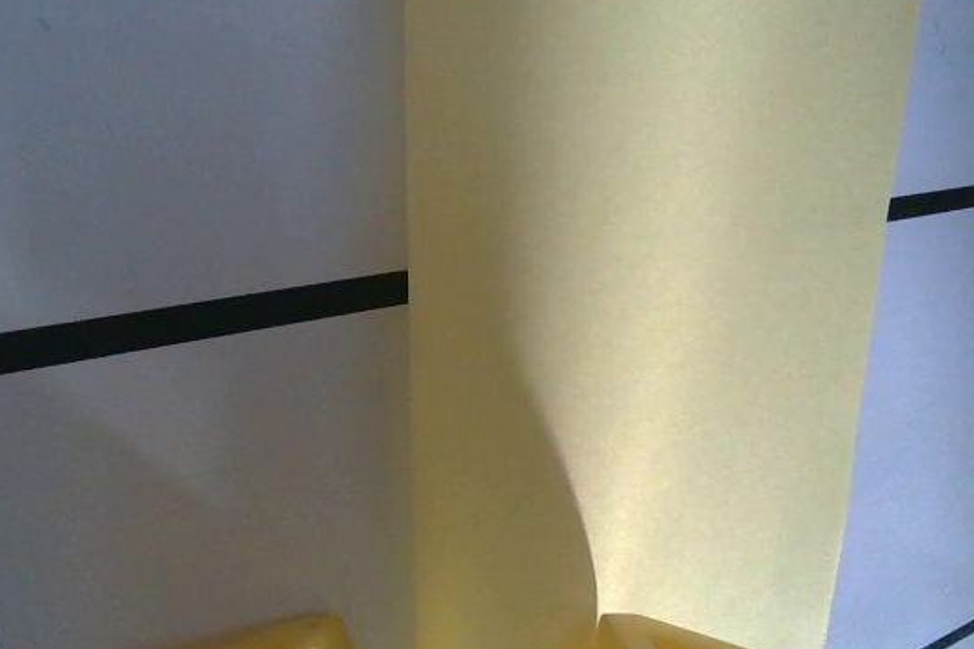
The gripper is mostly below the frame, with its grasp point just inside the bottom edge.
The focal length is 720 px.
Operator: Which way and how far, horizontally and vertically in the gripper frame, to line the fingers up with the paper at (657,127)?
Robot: right 25 mm and up 61 mm
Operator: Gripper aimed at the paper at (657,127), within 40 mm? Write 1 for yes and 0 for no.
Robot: 0
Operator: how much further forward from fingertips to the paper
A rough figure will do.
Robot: 30 mm
